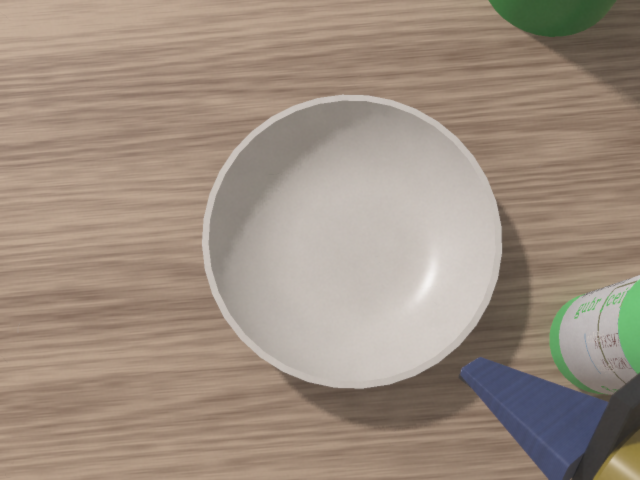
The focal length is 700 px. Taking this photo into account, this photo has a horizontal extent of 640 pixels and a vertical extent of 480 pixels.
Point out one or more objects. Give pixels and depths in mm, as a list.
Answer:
- bowl (352,241): 350 mm

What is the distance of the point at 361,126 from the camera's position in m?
0.347

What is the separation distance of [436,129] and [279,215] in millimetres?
87

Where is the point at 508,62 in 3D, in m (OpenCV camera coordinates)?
(0.100, -0.094, 0.372)

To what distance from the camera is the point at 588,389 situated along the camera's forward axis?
1.084 ft

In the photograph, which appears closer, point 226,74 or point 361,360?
point 361,360

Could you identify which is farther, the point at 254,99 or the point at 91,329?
the point at 254,99

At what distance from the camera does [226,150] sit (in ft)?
1.193

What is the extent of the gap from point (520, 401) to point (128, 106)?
253 millimetres

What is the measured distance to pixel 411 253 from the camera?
0.348 metres

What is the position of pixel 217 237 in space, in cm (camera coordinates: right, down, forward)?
(-4.8, -0.1, 33.0)

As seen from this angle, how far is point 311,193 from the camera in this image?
13.96 inches

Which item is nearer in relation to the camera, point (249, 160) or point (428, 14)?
point (249, 160)

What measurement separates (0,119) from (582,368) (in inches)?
12.29

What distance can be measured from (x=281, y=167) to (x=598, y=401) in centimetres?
19.0

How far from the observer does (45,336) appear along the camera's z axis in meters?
0.345

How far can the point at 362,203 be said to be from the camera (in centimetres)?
35.3

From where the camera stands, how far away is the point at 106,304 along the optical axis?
1.142 feet
